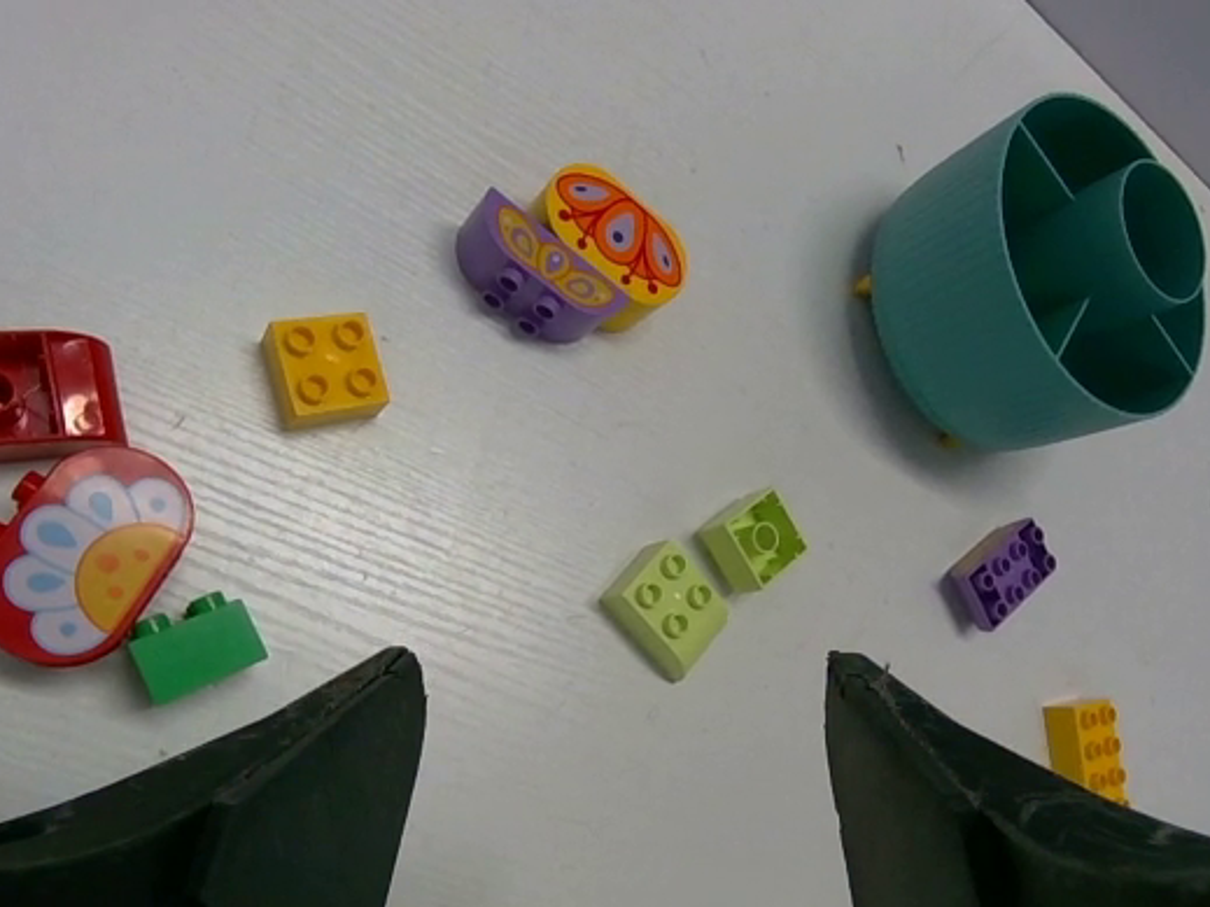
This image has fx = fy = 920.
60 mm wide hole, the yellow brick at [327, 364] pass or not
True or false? true
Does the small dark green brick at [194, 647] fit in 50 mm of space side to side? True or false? true
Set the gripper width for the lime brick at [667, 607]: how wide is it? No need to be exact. roughly 44 mm
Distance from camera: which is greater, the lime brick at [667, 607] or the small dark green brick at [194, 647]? the lime brick
